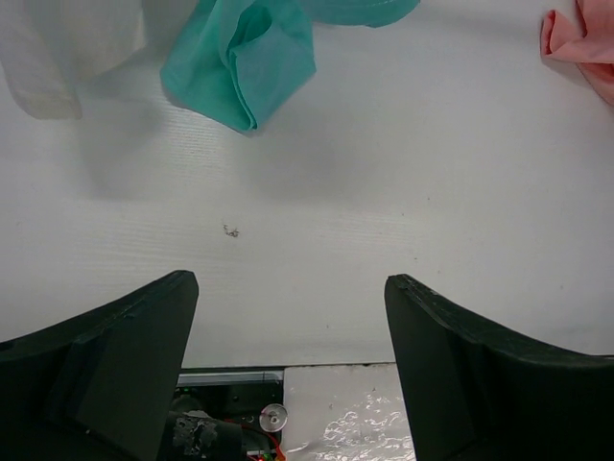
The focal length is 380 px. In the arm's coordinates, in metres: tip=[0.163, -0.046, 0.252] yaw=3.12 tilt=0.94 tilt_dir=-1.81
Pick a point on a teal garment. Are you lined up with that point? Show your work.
Teal garment: pixel (245, 58)
Where the gripper would land if lowered straight down: (232, 257)
Gap right in the picture ≈ 0.003 m
Gap up in the picture ≈ 0.174 m
Picture right, in the arm's axes = (cos(yaw), sin(yaw)) = (cos(3.12), sin(3.12)) = (-1.000, 0.022)
Picture up, in the arm's axes = (-sin(yaw), cos(yaw)) = (-0.022, -1.000)
Move = gap right * picture right + gap up * picture up = 0.003 * (-1.000, 0.022) + 0.174 * (-0.022, -1.000) = (-0.007, -0.174) m
Target = tip + move = (0.163, -0.046) + (-0.007, -0.174) = (0.156, -0.220) m
Length of the move = sqrt((-0.007)^2 + (-0.174)^2) = 0.174 m
Lined up (within 0.02 m)? 0.174 >= 0.02, so no
